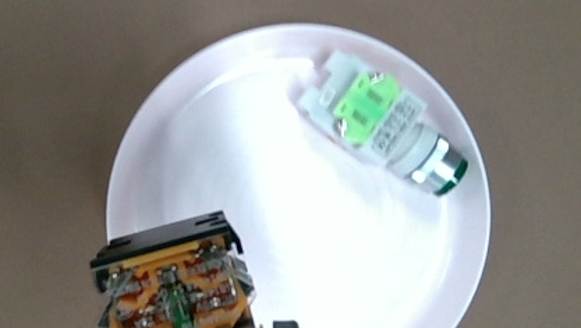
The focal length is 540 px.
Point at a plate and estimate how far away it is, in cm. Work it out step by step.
Position in the image: (355, 254)
Endpoints: (160, 82), (476, 289)
Size in the image = √((476 - 160)² + (289 - 82)²) = 378 px
Real size ≈ 18.3 cm
Distance = focal length · real size / size in the image = 540 · 18.3 / 378 = 26.1 cm
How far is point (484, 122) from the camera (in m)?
0.28
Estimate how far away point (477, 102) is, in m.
0.28
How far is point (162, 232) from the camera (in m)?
0.15
